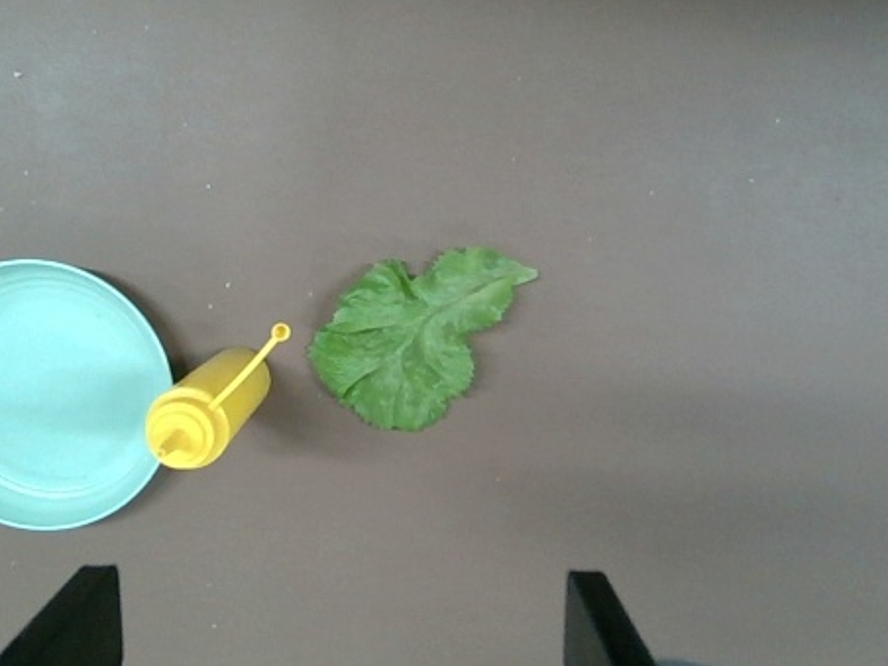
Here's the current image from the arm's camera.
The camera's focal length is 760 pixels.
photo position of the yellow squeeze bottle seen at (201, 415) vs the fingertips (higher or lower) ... Higher
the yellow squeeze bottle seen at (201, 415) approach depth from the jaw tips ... 24.9cm
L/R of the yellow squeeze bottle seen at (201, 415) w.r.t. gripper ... Left
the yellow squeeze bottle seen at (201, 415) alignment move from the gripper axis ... Left by 9.5cm; down by 2.5cm
